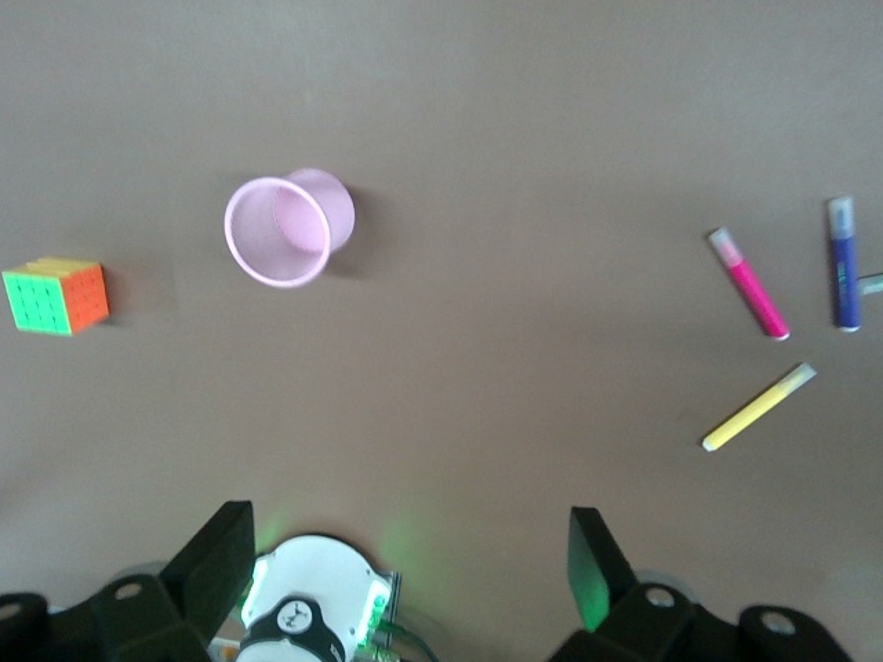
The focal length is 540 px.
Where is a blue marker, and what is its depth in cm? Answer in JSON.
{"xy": [842, 217], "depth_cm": 47.3}
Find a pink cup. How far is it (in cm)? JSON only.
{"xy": [290, 221], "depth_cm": 52.2}
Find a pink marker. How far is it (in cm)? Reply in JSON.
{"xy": [755, 295], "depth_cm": 50.6}
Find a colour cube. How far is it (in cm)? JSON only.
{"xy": [57, 295], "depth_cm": 52.2}
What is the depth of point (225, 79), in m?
0.483
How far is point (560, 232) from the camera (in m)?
0.508
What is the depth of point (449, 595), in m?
0.710
